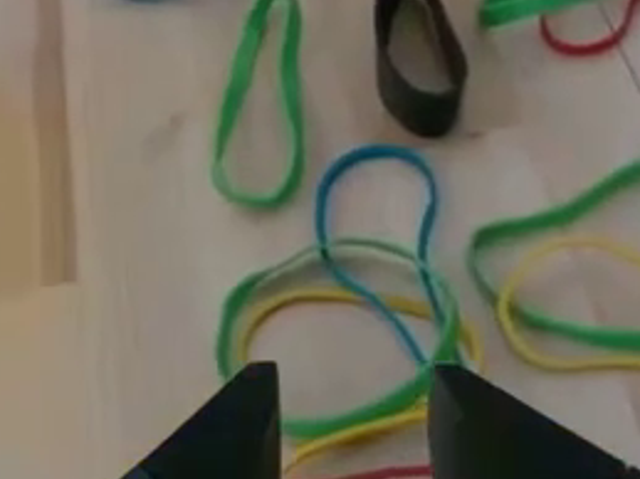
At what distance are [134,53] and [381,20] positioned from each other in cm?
8.2

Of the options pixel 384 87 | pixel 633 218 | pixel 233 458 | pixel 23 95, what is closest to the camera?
pixel 233 458

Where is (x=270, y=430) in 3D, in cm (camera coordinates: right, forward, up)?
(-0.5, 8.5, -2.1)

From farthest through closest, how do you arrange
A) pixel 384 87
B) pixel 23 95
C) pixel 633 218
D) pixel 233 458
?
pixel 23 95 > pixel 384 87 > pixel 633 218 > pixel 233 458

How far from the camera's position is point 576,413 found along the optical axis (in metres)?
0.186

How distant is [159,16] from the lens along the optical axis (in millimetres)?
268

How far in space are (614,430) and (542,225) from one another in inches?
2.14

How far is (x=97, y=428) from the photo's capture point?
0.203 m

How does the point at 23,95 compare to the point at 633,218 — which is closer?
the point at 633,218

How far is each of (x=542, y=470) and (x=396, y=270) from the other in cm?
13.6

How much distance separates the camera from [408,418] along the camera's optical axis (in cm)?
19.0

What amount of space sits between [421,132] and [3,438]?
0.461ft

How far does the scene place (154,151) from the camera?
242 mm

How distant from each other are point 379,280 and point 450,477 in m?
0.117

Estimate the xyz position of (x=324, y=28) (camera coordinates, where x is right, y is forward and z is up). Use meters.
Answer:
(0.001, 0.253, 0.066)

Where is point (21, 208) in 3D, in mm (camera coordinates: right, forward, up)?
(-91, 240, 9)

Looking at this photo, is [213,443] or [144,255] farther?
[144,255]

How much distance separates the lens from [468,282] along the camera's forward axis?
8.08 inches

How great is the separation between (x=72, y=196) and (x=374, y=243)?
94 millimetres

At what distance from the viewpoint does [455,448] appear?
0.303 feet

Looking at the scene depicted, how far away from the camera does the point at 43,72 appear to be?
0.868 ft

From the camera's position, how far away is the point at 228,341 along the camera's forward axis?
0.683 ft

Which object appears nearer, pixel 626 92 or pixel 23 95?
pixel 626 92
